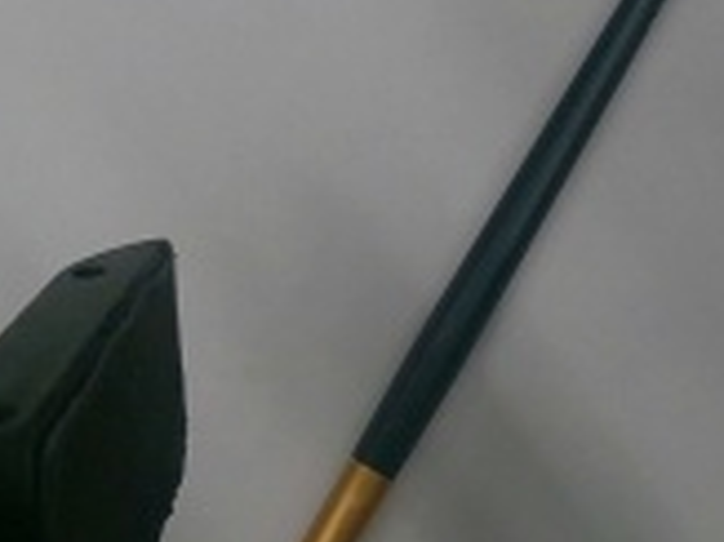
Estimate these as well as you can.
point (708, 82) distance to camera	0.147 metres
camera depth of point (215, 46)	0.153 metres
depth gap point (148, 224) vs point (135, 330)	0.066 metres
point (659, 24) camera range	0.148 metres
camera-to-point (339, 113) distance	0.151 metres
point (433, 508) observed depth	0.146 metres
